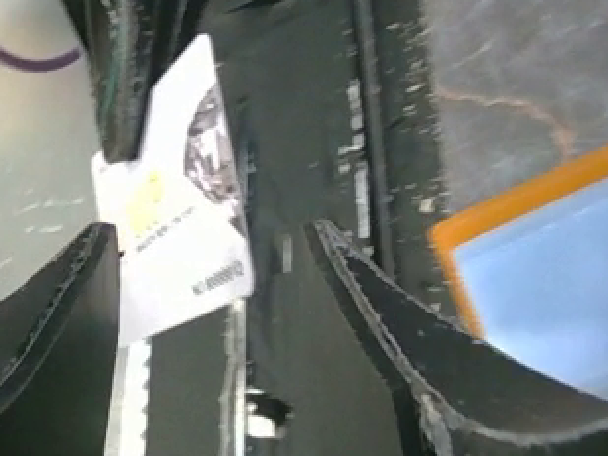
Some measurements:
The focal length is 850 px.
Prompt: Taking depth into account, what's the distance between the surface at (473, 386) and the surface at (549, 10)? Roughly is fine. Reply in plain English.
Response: The surface at (473, 386) and the surface at (549, 10) sit about 0.31 meters from each other.

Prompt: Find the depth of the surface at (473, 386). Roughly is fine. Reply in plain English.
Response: The picture puts the surface at (473, 386) at a depth of 0.08 meters.

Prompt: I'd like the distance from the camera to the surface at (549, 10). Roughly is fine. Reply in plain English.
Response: The range from the camera to the surface at (549, 10) is 0.36 meters.

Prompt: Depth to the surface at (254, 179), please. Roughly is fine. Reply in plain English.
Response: The camera's distance to the surface at (254, 179) comes out to 0.41 meters.

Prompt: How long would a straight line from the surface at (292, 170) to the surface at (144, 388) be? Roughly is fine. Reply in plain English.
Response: The surface at (292, 170) and the surface at (144, 388) sit about 0.12 meters from each other.

